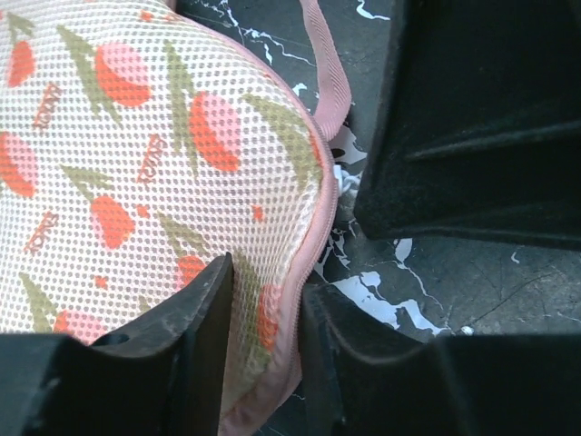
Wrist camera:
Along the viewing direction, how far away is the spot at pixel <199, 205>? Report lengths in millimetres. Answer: 149 millimetres
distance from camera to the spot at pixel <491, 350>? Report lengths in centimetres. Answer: 3 centimetres
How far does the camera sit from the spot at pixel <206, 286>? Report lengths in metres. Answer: 0.11 metres
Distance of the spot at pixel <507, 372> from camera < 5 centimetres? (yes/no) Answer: Yes
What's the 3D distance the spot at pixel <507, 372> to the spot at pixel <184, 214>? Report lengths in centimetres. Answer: 13 centimetres
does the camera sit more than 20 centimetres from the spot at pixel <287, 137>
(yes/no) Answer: No
